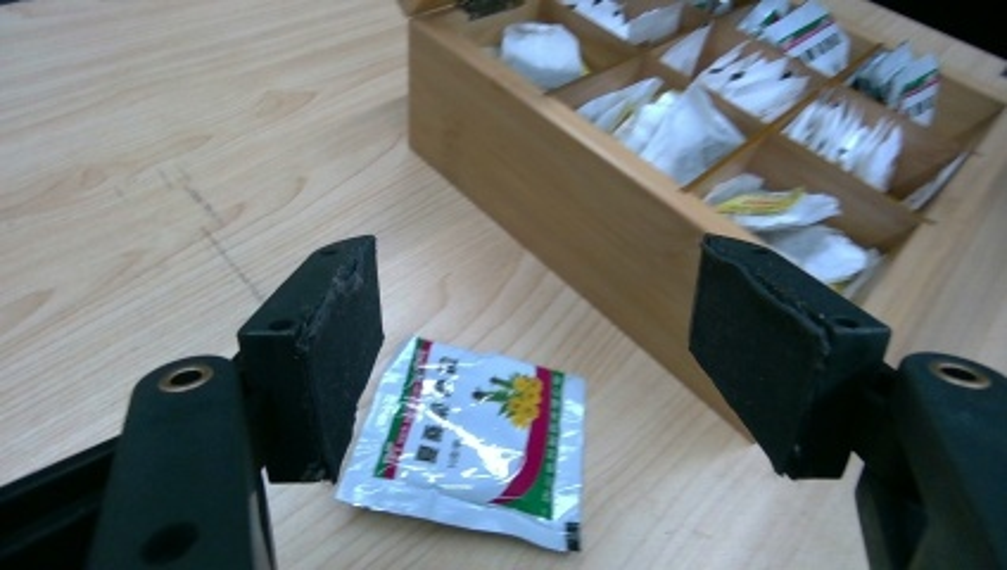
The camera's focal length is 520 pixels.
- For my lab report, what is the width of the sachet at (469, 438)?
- 0.082 metres
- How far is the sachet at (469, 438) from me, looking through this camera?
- 0.187 metres
